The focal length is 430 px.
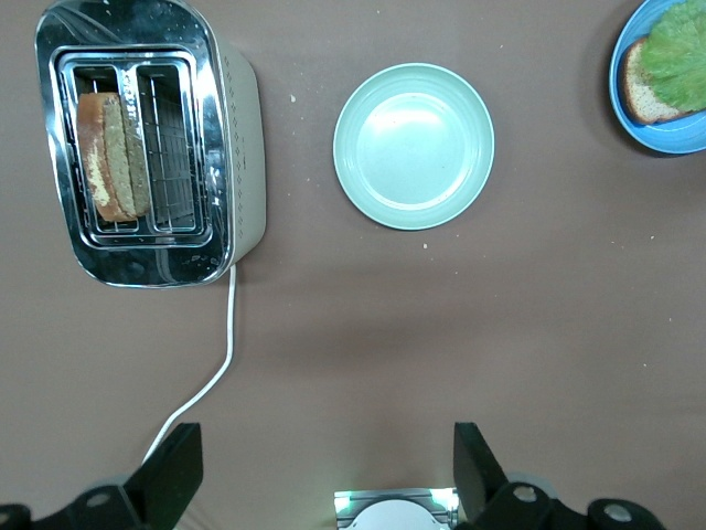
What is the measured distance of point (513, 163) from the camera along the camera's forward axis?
0.55 metres

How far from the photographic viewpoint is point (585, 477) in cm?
67.2

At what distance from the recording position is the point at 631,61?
511 millimetres

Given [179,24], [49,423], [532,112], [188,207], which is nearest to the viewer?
[179,24]

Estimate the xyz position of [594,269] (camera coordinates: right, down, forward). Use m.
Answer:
(0.329, 0.000, 0.589)

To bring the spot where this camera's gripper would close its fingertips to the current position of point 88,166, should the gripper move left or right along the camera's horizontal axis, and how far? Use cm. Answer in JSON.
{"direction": "left", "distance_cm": 19.4}

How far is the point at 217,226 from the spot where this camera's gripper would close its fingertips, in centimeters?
27.0

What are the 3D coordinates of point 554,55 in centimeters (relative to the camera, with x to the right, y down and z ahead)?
(24.4, -26.4, 52.3)

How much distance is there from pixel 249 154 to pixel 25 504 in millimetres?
671

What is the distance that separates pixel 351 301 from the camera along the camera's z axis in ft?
1.95

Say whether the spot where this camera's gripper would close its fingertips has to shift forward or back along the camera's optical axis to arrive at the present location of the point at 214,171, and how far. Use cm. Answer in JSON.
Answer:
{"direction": "forward", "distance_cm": 21.0}

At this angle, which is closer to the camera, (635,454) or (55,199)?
(55,199)

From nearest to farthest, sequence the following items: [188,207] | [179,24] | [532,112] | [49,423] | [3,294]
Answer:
[179,24] → [188,207] → [532,112] → [3,294] → [49,423]

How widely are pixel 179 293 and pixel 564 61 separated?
1.911ft

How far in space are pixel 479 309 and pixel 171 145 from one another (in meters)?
0.44

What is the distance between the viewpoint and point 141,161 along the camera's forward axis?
0.38 meters

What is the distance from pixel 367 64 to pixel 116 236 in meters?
0.35

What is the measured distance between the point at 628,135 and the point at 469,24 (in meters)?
0.25

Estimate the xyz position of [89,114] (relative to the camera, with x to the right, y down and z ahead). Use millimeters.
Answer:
(-203, -118, 322)

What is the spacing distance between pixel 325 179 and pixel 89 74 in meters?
0.27

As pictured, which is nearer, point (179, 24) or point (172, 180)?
point (179, 24)

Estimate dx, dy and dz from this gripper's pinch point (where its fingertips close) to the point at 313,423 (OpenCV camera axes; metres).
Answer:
(-0.054, 0.168, 0.475)

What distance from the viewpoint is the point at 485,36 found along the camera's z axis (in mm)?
517

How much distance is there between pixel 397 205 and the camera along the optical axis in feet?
1.82

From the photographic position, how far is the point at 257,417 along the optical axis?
2.084 ft

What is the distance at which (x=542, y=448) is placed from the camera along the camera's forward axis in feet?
2.16

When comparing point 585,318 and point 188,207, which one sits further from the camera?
point 585,318
